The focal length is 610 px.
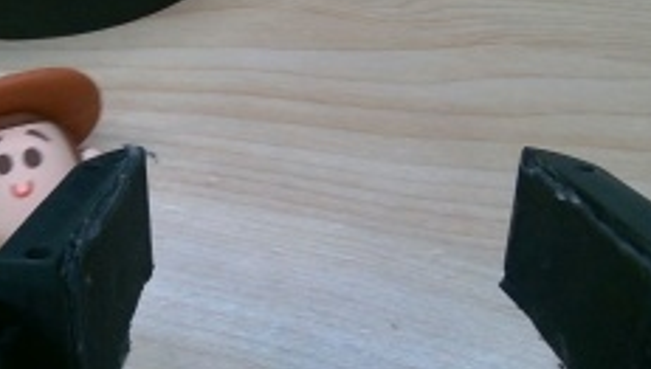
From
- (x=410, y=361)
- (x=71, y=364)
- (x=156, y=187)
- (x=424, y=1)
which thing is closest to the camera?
(x=71, y=364)

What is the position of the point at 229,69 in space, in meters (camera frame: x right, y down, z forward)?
(-0.030, -0.036, 0.189)

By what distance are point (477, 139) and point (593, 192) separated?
0.092m

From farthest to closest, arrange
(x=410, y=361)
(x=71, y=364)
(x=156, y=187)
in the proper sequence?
1. (x=156, y=187)
2. (x=410, y=361)
3. (x=71, y=364)

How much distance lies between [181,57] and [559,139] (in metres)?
0.116

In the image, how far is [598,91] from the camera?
0.191 m

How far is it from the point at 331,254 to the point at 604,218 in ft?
0.255

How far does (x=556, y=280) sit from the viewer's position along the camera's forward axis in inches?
3.54

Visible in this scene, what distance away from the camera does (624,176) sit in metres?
0.171

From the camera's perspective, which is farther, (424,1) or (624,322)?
(424,1)

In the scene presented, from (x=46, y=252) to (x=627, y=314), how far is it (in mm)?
69

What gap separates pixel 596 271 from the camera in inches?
3.19

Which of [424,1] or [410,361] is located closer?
[410,361]

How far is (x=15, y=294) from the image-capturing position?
0.066 m

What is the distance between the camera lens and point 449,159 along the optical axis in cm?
17.1

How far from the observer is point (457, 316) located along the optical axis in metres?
0.142

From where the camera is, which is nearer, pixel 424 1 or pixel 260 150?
pixel 260 150

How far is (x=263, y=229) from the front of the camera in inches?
6.01

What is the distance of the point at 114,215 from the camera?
82 millimetres

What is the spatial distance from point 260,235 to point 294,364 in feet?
0.112

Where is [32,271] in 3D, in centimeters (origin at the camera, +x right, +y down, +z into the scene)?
(-3.3, 1.0, 6.6)

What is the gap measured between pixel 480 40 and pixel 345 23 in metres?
0.045

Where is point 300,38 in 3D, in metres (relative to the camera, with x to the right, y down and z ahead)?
(-0.009, -0.048, 0.200)
